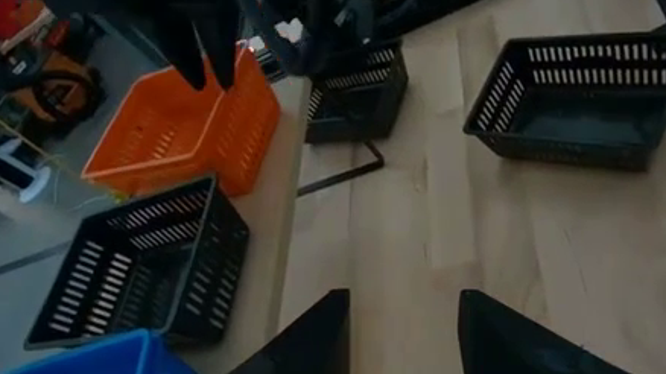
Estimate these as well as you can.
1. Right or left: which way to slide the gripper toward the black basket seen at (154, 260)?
I'd say left.
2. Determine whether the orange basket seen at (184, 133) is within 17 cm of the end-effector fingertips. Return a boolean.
False
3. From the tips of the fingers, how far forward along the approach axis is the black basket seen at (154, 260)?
Around 282 mm to go.
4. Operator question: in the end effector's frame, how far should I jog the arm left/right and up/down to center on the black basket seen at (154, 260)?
It's 189 mm to the left and 110 mm down.
